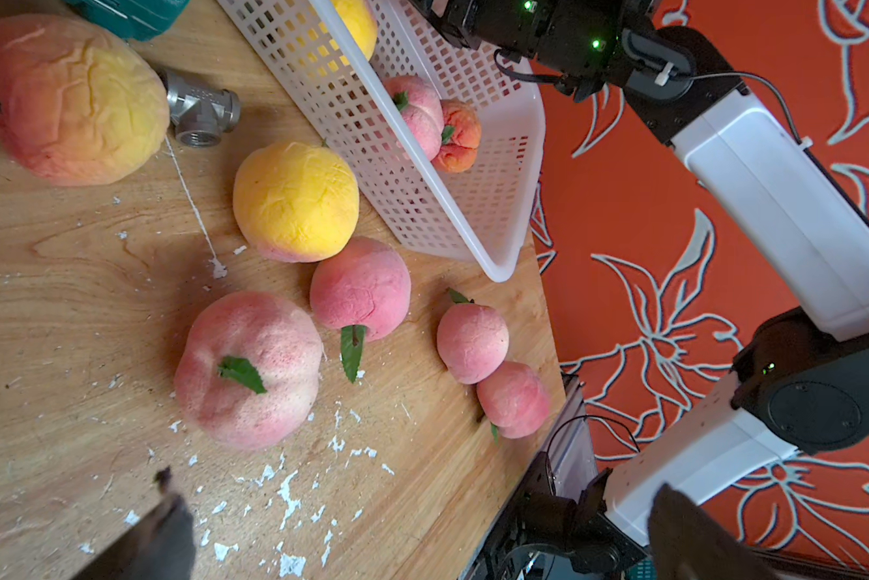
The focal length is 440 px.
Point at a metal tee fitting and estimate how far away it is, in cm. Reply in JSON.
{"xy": [201, 109], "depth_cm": 28.1}
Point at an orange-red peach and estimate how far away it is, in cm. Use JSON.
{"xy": [65, 99], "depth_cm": 19.2}
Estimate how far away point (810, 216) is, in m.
0.306
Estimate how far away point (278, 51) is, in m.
0.328
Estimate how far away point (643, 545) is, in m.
0.453
